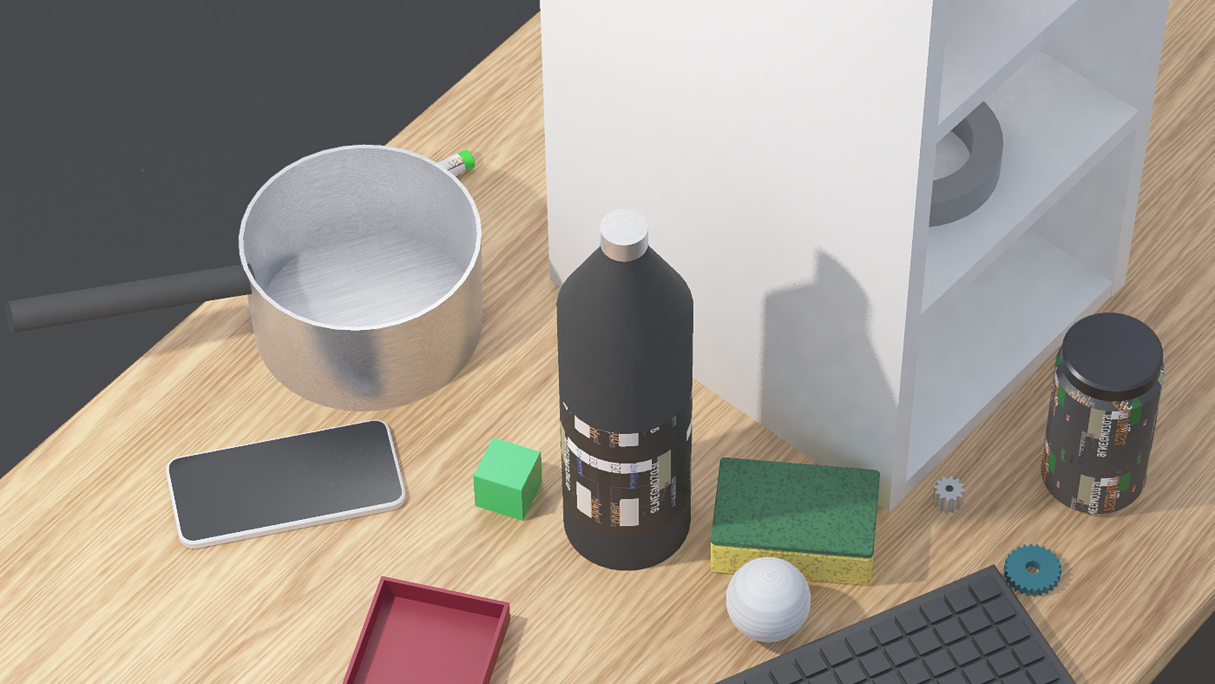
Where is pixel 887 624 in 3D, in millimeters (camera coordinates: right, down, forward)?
(187, 189, 2461)

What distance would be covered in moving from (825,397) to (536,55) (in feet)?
1.470

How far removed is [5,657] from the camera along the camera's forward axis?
8.110 ft

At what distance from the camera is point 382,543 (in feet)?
8.291

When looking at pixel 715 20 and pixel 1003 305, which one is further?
pixel 1003 305

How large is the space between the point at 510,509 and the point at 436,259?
237 mm

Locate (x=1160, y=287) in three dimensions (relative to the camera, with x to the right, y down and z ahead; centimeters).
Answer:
(40.0, -3.9, 266.2)

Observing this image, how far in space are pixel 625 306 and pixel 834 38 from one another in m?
0.221

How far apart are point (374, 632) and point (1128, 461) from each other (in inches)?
20.56

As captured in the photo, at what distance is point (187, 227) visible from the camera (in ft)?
12.009

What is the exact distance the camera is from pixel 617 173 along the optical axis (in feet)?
8.244

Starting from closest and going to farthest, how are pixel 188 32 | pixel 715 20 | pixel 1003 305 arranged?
pixel 715 20 → pixel 1003 305 → pixel 188 32

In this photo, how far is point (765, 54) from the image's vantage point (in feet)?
7.537

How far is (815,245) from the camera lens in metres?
2.394

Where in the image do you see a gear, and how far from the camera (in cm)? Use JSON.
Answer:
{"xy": [949, 495], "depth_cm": 252.9}

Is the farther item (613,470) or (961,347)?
(961,347)

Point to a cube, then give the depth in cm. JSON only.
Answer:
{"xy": [508, 478], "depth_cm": 251.6}

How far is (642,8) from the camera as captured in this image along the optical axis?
2363 millimetres

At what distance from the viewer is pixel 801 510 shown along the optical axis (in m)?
2.494
